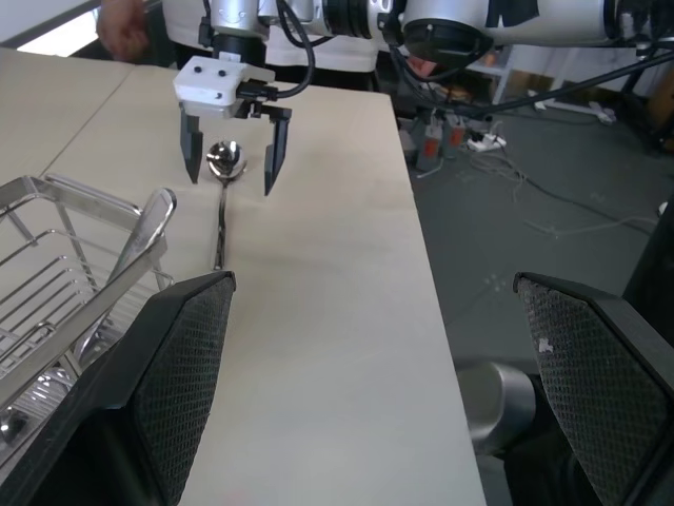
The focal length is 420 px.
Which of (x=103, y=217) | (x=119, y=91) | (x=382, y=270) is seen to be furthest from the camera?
(x=119, y=91)

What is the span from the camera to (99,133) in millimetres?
477

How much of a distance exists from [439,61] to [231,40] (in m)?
0.18

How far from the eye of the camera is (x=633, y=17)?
269mm

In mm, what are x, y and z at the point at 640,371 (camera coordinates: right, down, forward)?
(46, 18, 63)

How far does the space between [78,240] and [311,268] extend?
184 mm

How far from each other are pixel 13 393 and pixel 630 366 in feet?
0.60

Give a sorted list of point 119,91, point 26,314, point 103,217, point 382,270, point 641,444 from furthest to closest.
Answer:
point 119,91 → point 382,270 → point 26,314 → point 103,217 → point 641,444

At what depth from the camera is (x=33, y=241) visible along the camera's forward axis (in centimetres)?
22.2

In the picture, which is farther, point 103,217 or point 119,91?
point 119,91

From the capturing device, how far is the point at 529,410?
39.6 cm

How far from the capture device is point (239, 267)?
35.7 cm

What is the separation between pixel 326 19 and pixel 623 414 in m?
0.35

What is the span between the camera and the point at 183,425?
7.1 cm

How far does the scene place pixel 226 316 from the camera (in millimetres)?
100

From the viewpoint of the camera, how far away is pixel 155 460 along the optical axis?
0.06 meters

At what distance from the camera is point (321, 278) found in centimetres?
36.1

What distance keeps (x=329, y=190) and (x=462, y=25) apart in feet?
0.68

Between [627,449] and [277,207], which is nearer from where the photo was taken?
[627,449]

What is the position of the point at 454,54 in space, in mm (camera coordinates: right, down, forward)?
(89, -153, 315)

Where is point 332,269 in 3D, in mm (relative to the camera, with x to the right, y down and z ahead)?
(-4, 13, 371)

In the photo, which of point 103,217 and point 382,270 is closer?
point 103,217
